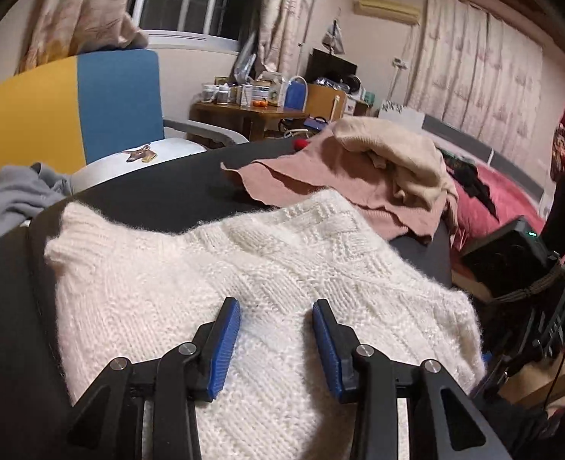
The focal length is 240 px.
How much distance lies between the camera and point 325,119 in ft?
6.421

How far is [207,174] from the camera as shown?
0.398m

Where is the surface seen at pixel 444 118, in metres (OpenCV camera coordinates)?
(1.866, -1.302, 1.994)

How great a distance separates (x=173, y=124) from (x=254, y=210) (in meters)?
0.799

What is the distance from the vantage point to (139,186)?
333mm

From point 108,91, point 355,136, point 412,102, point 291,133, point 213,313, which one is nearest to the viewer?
point 213,313

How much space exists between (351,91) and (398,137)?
2.105 metres

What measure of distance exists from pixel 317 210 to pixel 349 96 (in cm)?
230.8

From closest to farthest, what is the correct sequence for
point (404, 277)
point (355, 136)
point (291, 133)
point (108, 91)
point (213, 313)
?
point (213, 313)
point (404, 277)
point (355, 136)
point (108, 91)
point (291, 133)

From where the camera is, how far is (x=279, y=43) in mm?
1230

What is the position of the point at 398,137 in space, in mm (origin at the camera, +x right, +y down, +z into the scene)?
(244, -197, 424)

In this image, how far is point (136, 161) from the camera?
0.596m

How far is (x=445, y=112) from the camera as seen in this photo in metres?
1.958

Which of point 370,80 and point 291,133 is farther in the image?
point 370,80

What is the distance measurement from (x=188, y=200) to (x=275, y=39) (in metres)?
1.525

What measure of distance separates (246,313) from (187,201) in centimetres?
25.0

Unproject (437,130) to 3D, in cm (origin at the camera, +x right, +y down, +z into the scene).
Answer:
(173.9, -113.1, 204.0)

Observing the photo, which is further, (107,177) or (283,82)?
(283,82)

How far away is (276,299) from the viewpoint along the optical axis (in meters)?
0.119

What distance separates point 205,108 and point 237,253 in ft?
4.310

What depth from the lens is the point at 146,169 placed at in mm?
390

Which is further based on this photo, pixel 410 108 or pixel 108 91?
pixel 410 108

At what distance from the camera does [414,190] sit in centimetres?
39.1
